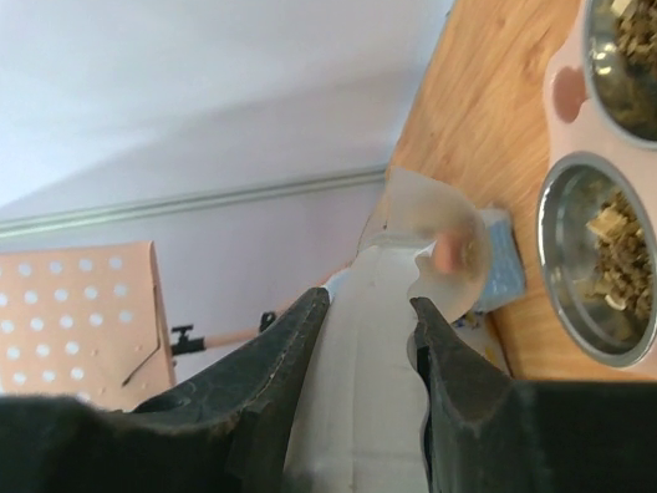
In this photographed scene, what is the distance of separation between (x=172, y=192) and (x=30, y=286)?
0.388 metres

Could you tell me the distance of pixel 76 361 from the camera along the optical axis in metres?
0.879

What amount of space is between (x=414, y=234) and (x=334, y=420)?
0.085 meters

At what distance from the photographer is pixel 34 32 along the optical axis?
61.6 centimetres

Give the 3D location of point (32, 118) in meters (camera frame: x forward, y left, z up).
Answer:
(0.798, 0.413, 0.180)

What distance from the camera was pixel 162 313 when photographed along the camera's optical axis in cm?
84.9

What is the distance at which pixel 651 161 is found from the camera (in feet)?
0.809

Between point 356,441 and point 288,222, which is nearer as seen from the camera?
point 356,441

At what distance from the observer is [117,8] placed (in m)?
0.589

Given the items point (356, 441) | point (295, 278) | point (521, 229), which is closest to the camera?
point (356, 441)

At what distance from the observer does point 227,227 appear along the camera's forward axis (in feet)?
3.954

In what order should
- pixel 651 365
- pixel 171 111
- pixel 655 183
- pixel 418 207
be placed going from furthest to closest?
pixel 171 111 > pixel 651 365 > pixel 655 183 > pixel 418 207

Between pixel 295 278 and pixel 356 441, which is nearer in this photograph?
pixel 356 441

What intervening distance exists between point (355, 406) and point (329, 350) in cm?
1.9

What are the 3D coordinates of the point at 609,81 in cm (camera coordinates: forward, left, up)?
(27.6, -15.5, 9.1)

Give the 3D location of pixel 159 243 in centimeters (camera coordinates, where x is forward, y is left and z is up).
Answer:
(119.3, 35.6, 0.7)

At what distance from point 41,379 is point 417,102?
2.393 feet

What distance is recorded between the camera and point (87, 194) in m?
1.120

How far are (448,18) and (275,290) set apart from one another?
712 mm

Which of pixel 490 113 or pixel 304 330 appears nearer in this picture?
pixel 304 330

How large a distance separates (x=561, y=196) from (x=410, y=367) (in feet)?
0.960

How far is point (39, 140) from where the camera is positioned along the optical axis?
0.862 metres

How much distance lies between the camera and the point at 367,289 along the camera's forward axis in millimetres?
138
